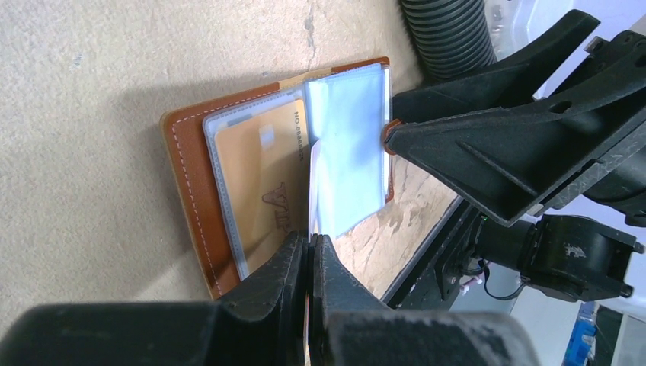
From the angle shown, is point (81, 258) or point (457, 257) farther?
point (457, 257)

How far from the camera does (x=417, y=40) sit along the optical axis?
222 millimetres

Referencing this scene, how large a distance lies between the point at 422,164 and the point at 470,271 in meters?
0.256

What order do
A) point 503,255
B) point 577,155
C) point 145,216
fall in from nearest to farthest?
point 145,216 < point 577,155 < point 503,255

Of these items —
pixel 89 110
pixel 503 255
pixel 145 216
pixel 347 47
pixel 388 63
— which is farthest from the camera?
pixel 503 255

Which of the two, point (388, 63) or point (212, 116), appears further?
point (388, 63)

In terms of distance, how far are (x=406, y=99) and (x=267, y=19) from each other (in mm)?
108

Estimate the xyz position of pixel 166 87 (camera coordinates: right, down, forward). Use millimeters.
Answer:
(-61, -37, 122)

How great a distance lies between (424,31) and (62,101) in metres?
0.194

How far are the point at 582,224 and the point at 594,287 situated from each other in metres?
0.063

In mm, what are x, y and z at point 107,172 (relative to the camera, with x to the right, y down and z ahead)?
(-78, -5, 114)

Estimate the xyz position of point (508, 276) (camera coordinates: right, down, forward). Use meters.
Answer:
(0.258, 0.129, 0.465)

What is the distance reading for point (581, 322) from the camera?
8.009 feet

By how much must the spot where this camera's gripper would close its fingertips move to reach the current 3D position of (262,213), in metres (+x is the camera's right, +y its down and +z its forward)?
(-0.022, -0.012, 0.003)

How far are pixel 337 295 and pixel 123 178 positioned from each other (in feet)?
0.301

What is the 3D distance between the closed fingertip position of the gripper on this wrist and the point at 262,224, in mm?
24

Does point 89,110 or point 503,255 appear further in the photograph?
point 503,255

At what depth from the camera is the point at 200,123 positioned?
0.384ft

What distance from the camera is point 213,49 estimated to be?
5.17 inches

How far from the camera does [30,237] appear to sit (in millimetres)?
103

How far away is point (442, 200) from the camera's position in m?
0.351

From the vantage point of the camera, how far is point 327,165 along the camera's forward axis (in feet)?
0.599

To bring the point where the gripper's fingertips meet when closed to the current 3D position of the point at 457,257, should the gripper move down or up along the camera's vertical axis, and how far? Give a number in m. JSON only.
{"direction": "down", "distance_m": 0.061}

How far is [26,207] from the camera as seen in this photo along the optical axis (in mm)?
100

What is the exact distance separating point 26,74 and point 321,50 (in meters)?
0.123

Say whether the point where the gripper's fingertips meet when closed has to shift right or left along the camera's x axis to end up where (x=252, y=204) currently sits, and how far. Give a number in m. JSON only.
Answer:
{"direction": "left", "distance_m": 0.025}

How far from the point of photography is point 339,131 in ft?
0.605
